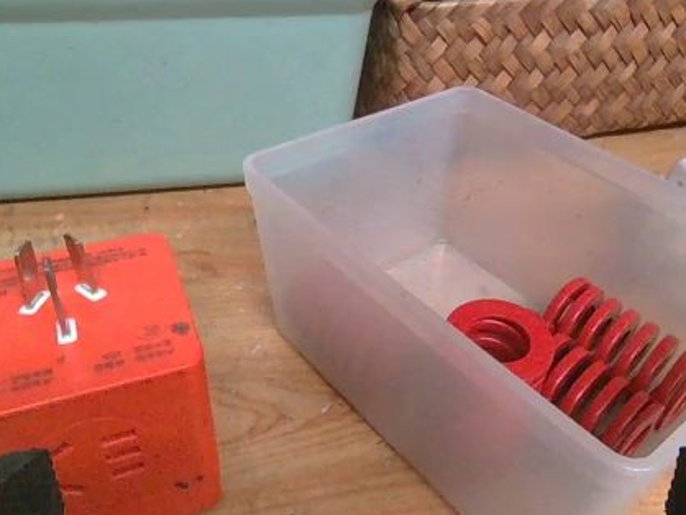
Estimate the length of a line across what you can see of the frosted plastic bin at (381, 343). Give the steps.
Actual span ≈ 12.2 cm
Edge pixels: (364, 417), (608, 151)
Apparent span = √((608 − 364)² + (417 − 151)²) = 361 px
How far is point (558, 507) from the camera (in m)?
0.142
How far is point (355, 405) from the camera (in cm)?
21.1
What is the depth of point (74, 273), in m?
0.173
